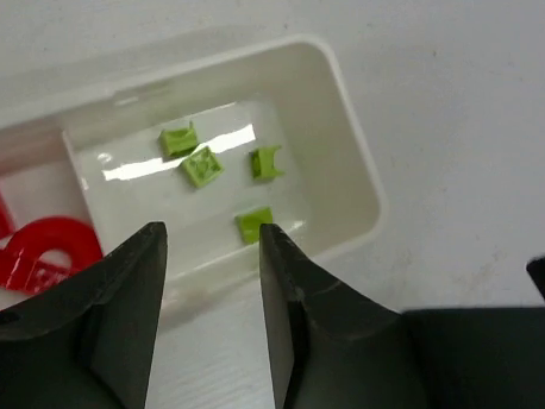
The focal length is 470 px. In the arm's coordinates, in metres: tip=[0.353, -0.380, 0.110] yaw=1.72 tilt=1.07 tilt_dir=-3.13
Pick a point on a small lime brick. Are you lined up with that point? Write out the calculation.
Small lime brick: at (249, 222)
Going straight down, the gripper lands at: (179, 243)
Error right in the picture ≈ 0.036 m
Error up in the picture ≈ 0.012 m
Picture right, in the arm's axes = (cos(yaw), sin(yaw)) = (cos(1.72), sin(1.72)) = (-0.149, 0.989)
Picture up, in the arm's axes = (-sin(yaw), cos(yaw)) = (-0.989, -0.149)
Move = error right × picture right + error up × picture up = 0.036 × (-0.149, 0.989) + 0.012 × (-0.989, -0.149) = (-0.017, 0.034) m
New position = tip + move = (0.353, -0.380) + (-0.017, 0.034) = (0.336, -0.346) m
Distance to move = √((-0.017)² + 0.034²) = 0.038 m
Lined up (within 0.02 m)? 0.038 ≥ 0.02, so no
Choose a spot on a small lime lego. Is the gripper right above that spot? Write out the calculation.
Small lime lego: at (177, 143)
Going straight down, the gripper lands at: (179, 243)
Error right in the picture ≈ -0.004 m
Error up in the picture ≈ 0.049 m
Picture right, in the arm's axes = (cos(yaw), sin(yaw)) = (cos(1.72), sin(1.72)) = (-0.149, 0.989)
Picture up, in the arm's axes = (-sin(yaw), cos(yaw)) = (-0.989, -0.149)
Move = error right × picture right + error up × picture up = -0.004 × (-0.149, 0.989) + 0.049 × (-0.989, -0.149) = (-0.048, -0.011) m
New position = tip + move = (0.353, -0.380) + (-0.048, -0.011) = (0.305, -0.391) m
Distance to move = √((-0.048)² + (-0.011)²) = 0.049 m
Lined up (within 0.02 m)? 0.049 ≥ 0.02, so no
